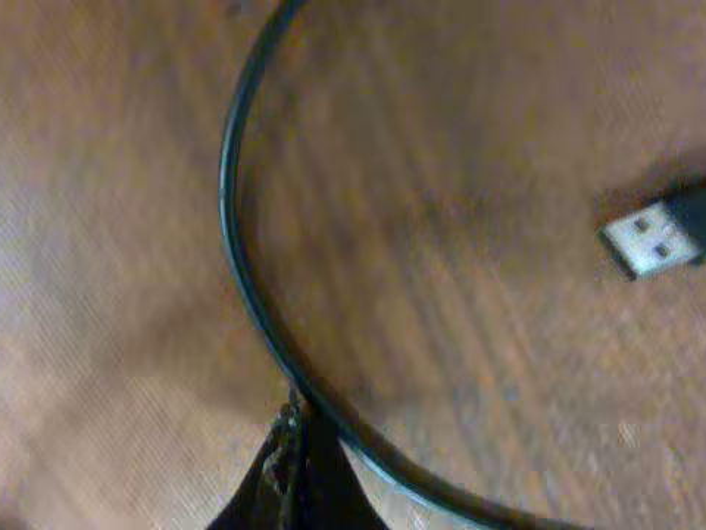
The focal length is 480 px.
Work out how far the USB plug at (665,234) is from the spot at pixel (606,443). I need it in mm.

47 mm

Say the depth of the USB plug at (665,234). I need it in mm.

102 mm

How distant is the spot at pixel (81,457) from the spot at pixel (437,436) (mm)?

76 mm

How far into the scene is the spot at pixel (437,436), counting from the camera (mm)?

104 mm

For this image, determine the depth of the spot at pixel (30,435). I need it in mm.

94 mm

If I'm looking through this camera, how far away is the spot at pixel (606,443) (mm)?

109 mm

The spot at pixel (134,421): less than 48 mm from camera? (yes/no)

no

